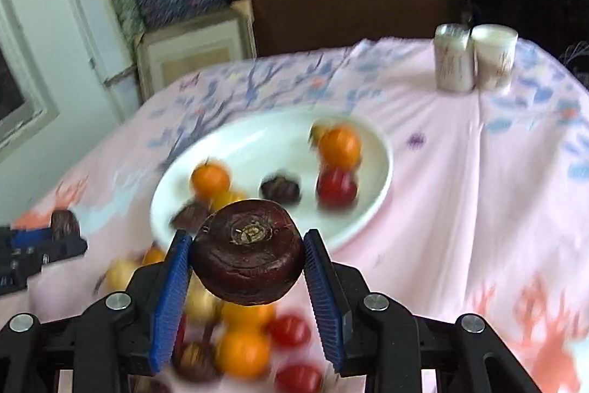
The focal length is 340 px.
Q: In 'from the camera, the dark fruit at column 248, row 250 is on the ___ of the can at column 453, row 47', which option is correct, right or left?
A: left
Q: If the camera's view of one object were obstructed by the other after lining them up, which would be doing the obstructing, the dark fruit at column 248, row 250 or the red tomato at column 290, row 331?
A: the dark fruit
Q: Does the can at column 453, row 47 appear somewhere other than right of the photo's centre?
A: no
